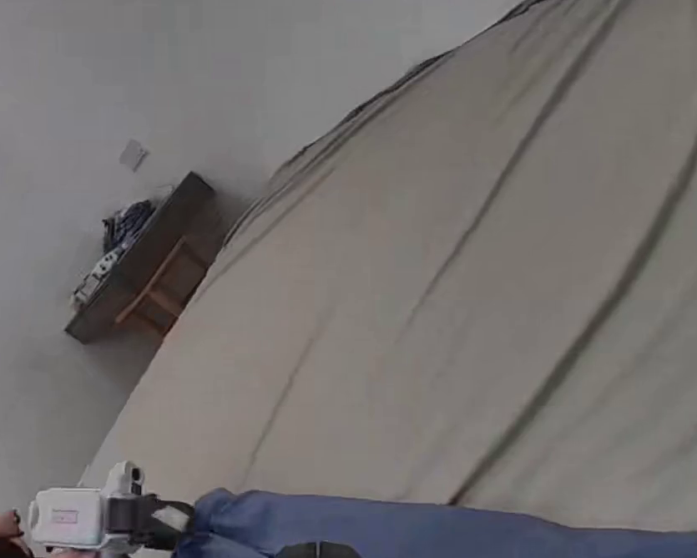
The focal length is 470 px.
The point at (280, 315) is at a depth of 31.7 in.
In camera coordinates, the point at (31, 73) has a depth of 66.7 in.
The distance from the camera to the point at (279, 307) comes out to 32.7 in.
